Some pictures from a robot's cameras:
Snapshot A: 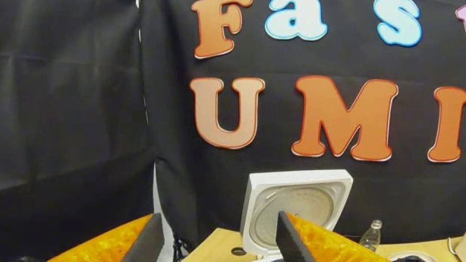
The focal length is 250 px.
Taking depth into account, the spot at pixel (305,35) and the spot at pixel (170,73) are fifty-nine centimetres apart.
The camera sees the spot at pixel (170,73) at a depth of one hundred one centimetres.
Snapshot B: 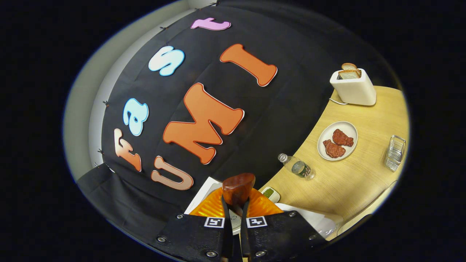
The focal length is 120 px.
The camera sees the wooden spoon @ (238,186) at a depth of nine centimetres.
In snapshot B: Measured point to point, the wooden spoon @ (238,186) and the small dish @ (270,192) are fifty-nine centimetres apart.
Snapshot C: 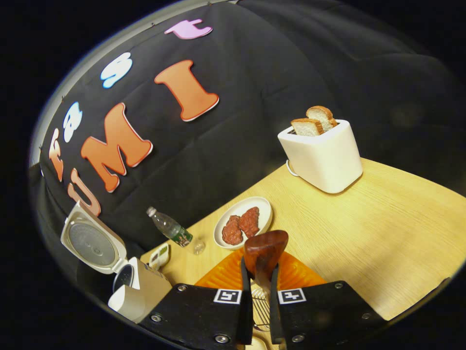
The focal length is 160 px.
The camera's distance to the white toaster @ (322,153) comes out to twenty-five centimetres.
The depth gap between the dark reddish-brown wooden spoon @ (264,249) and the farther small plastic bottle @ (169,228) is thirty-one centimetres.
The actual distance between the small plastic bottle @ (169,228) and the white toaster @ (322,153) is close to forty-four centimetres.
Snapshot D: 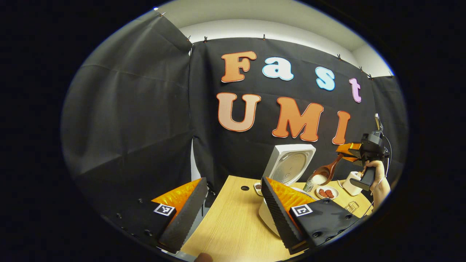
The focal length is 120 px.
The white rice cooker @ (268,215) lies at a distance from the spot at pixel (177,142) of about seventy centimetres.
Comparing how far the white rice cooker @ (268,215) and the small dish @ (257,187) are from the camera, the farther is the small dish.
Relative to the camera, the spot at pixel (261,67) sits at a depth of sixty-nine centimetres.
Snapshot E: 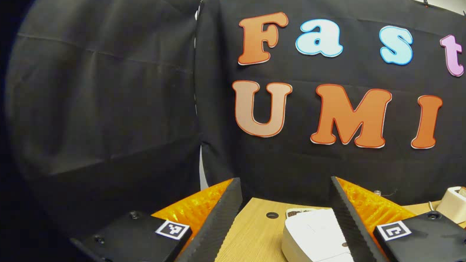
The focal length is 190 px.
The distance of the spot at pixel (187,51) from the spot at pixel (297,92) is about sixty-five centimetres.
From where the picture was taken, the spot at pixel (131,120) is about sixty-five centimetres away.
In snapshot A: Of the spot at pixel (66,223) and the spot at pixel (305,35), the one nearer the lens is the spot at pixel (66,223).
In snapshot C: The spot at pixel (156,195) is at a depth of sixty-two centimetres.
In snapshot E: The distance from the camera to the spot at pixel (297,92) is seventy-eight centimetres.
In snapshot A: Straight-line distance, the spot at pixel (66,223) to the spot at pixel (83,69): fifty-nine centimetres.
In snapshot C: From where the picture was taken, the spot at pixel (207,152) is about fifty-nine centimetres away.
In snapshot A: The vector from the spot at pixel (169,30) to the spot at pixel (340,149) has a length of ninety centimetres.
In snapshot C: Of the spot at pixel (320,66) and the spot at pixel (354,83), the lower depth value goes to the spot at pixel (354,83).
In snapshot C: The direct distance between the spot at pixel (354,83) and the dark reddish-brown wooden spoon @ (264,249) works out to sixty-nine centimetres.
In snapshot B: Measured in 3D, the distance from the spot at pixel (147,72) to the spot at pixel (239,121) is sixty-one centimetres.
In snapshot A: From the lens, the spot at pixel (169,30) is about ninety-nine centimetres away.
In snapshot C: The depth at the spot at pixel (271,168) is sixty-four centimetres.
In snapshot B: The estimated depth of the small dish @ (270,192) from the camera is fifty-five centimetres.
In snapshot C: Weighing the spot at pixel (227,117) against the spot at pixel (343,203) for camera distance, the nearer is the spot at pixel (343,203).
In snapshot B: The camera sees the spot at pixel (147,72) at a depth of forty-three centimetres.
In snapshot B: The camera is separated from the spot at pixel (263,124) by fifty-six centimetres.
